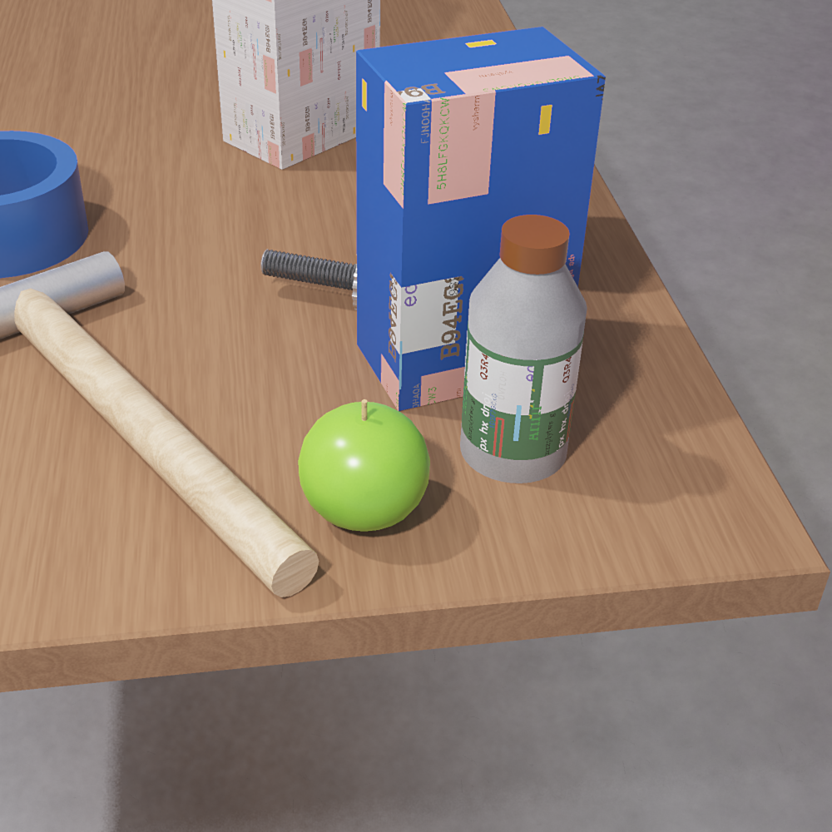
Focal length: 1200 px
How far off is the box at (458, 185) from the hammer at (149, 420)?
Answer: 18.5 cm
What distance is the box at (458, 185) from the camera at?
Answer: 56.0 cm
What's the z-distance of the hammer at (149, 420) from the camera?
Answer: 58.0 cm
Say the depth of the bottle at (522, 355).
Answer: 54.2 cm
Which is nearer to us in this shot, pixel (504, 456) or pixel (125, 319)?
Answer: pixel (504, 456)
Now determine: pixel (585, 221) or pixel (435, 779), which is farther from the camera?
Answer: pixel (435, 779)
What's the range from the camera to pixel (212, 706)?
Answer: 128.8 cm
